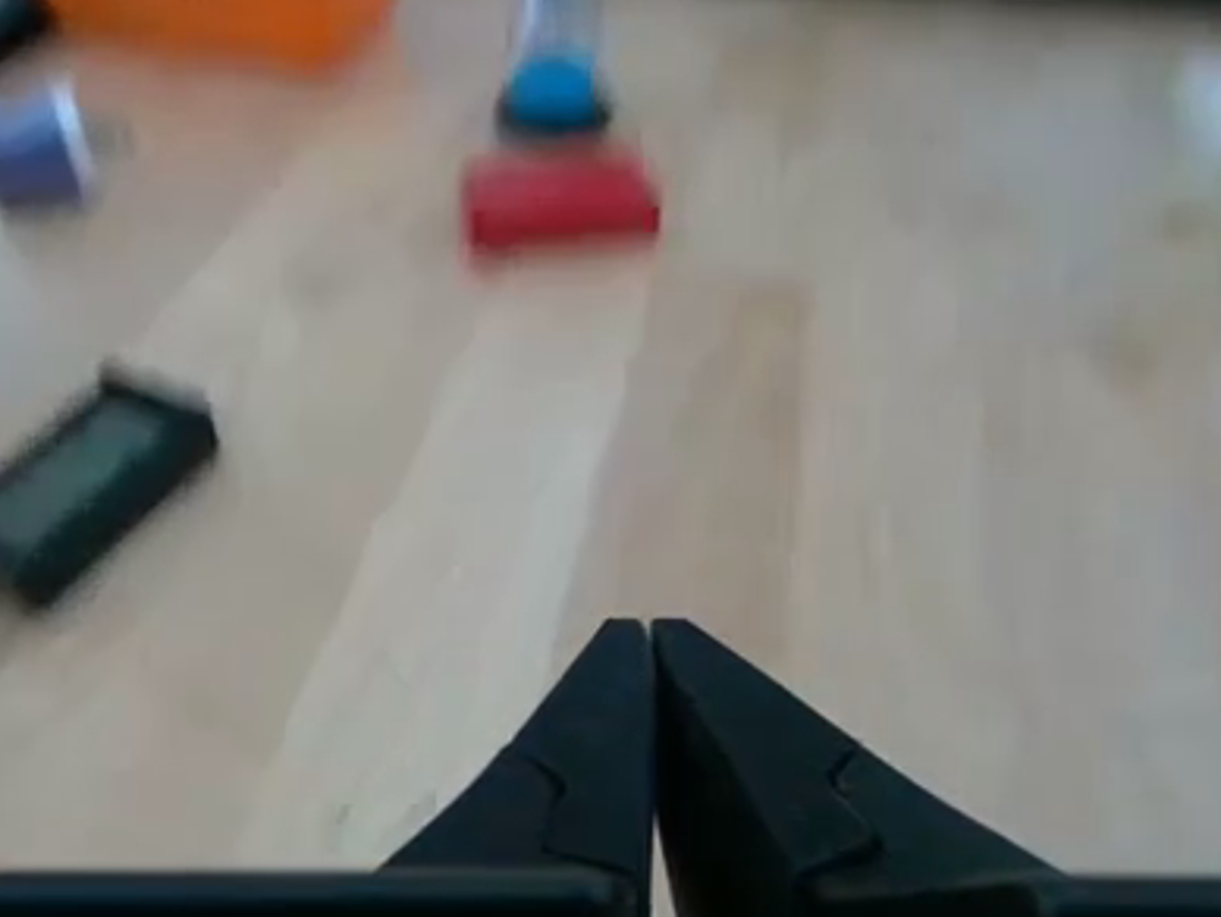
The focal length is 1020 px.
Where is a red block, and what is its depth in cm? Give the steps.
Pixel: (569, 196)
Edges: (466, 208), (650, 187)
Apparent size = sqrt((650 - 466)**2 + (208 - 187)**2) = 185 px
True size ~ 5.9 cm
Depth = focal length * true size / apparent size = 1020 * 5.9 / 185 = 32.5 cm
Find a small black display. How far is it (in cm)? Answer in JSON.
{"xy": [45, 513], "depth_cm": 22.6}
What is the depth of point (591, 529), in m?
0.24
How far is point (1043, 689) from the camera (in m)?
0.21
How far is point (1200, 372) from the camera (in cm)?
28.3
